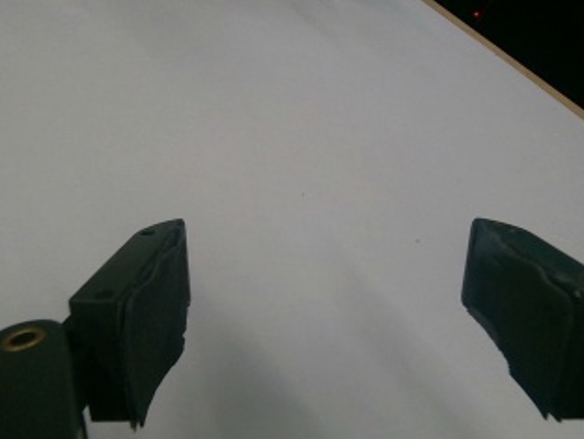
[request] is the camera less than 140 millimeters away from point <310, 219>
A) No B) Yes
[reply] A
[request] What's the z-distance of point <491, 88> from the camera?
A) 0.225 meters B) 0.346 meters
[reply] B
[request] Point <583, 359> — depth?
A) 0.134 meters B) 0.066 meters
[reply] B
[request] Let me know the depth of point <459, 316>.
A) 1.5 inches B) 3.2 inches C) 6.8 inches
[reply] C
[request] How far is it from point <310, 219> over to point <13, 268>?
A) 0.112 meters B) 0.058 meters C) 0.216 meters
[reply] A
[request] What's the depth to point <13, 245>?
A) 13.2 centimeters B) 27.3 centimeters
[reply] A
